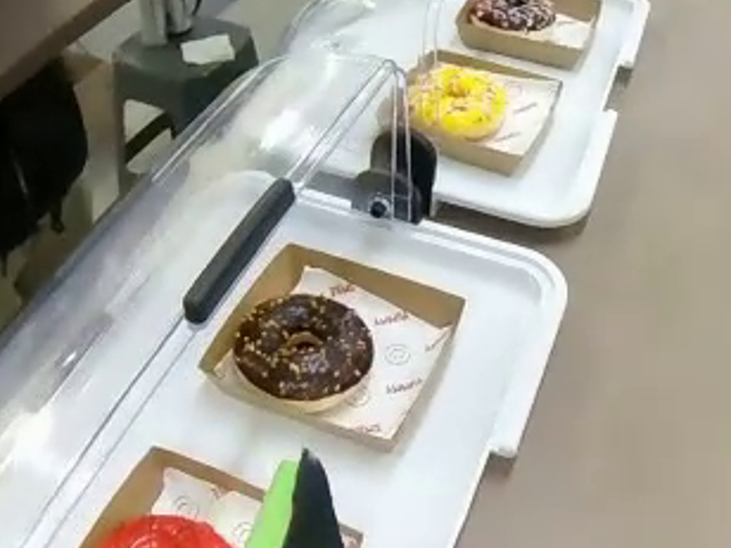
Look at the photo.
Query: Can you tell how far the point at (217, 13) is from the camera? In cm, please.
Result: 264.6 cm
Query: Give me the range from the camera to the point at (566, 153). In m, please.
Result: 0.752 m
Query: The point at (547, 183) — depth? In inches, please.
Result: 28.3 in
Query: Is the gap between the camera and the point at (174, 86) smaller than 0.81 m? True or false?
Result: False
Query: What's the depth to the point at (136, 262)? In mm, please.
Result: 436 mm
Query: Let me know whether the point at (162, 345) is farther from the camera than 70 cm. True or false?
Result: False
